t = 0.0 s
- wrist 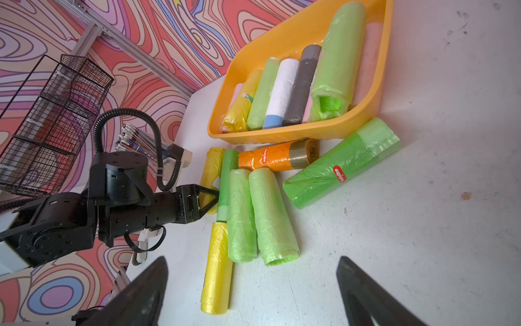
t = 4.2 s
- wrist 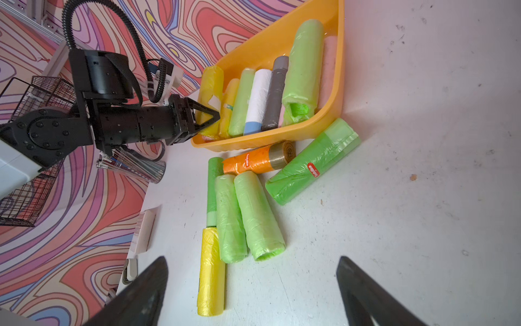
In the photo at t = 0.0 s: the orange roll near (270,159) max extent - 15.4 centimetres
